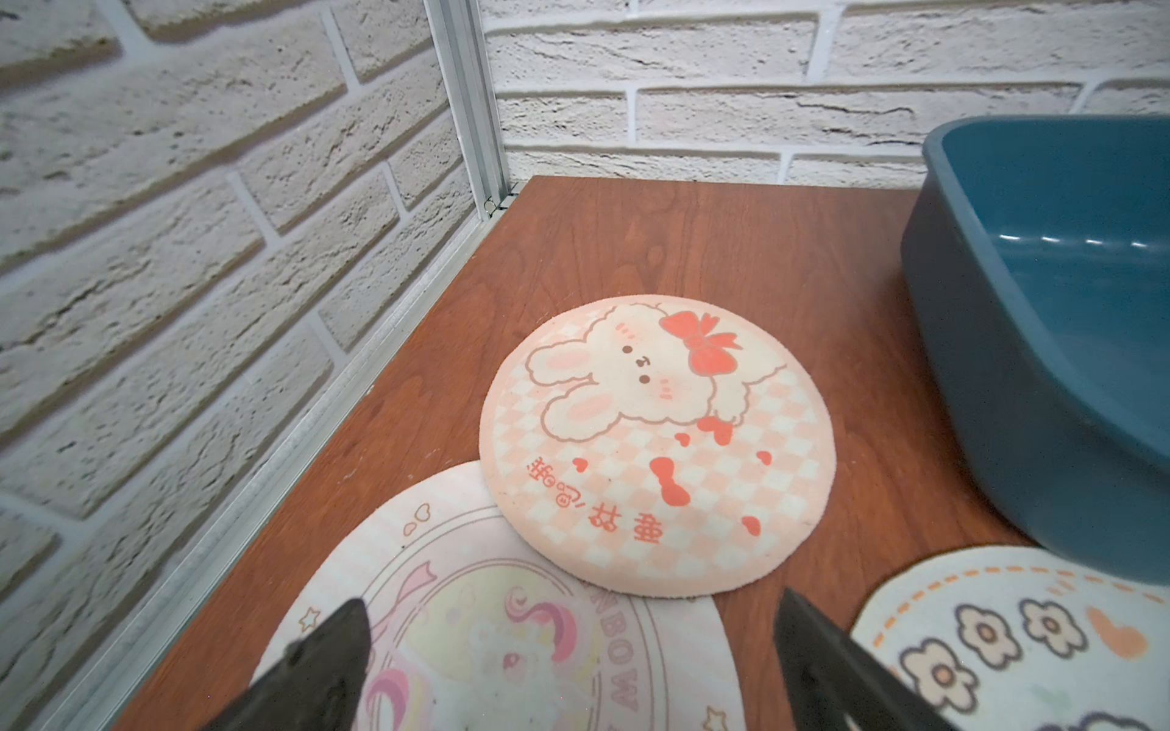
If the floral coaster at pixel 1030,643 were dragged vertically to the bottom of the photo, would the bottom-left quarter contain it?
no
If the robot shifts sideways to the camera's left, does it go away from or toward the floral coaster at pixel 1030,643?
away from
